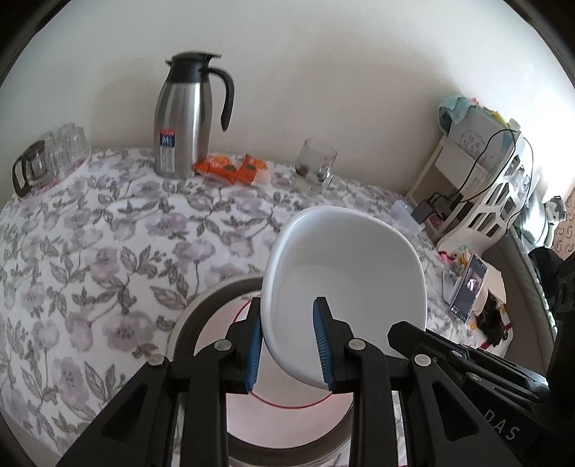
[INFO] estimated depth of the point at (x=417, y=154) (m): 0.624
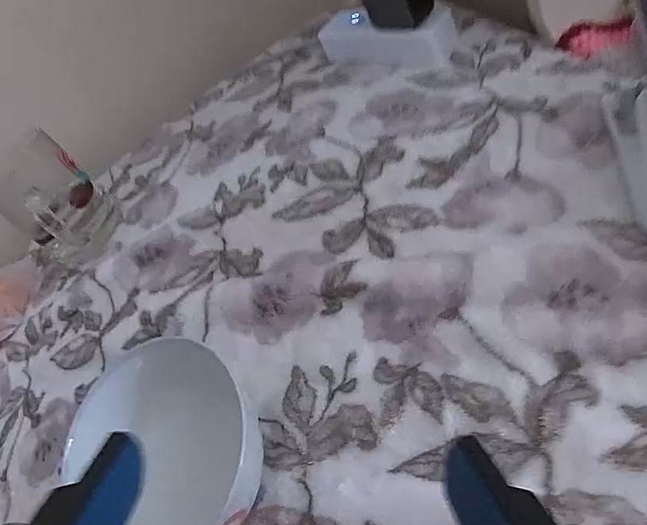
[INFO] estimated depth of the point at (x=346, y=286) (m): 0.259
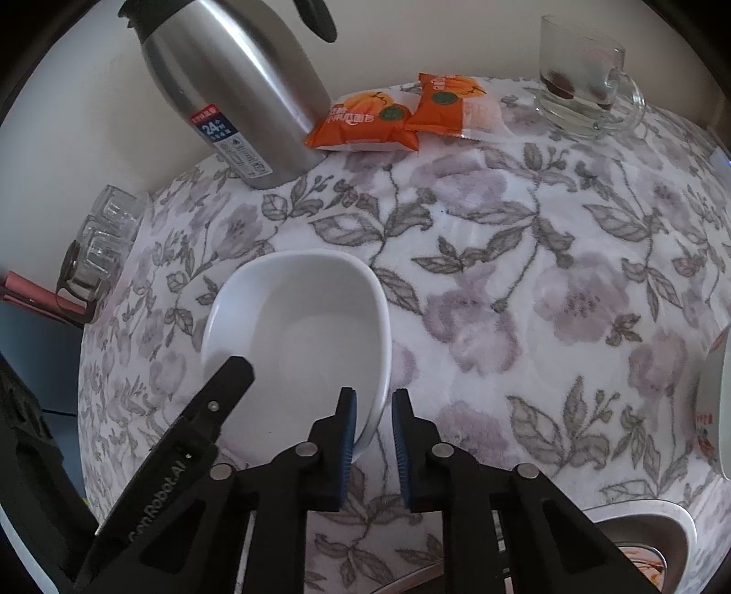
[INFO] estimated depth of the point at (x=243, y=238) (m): 0.241
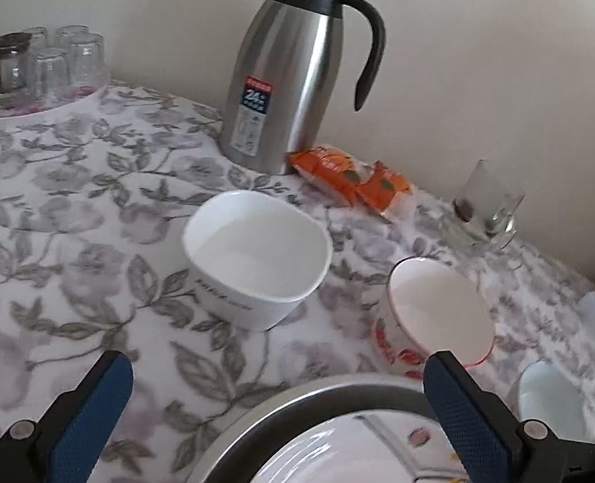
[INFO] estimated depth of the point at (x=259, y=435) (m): 0.168
